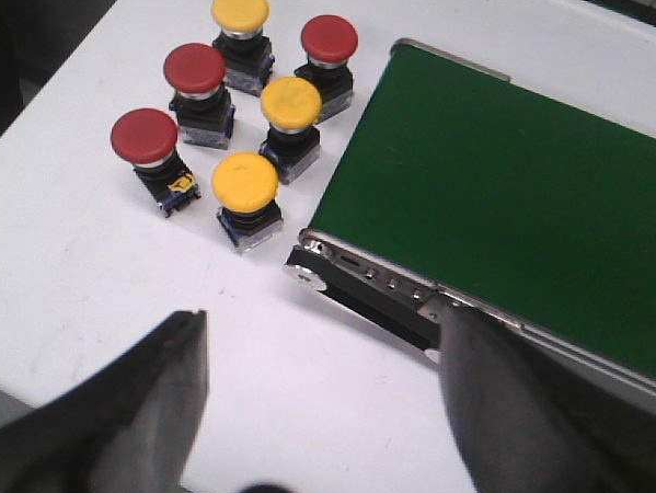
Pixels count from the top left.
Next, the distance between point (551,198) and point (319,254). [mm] 144mm
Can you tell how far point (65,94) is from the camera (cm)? 40.3cm
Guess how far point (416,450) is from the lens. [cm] 33.4cm
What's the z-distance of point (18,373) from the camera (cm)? 33.0cm
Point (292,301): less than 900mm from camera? Yes
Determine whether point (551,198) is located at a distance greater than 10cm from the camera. Yes
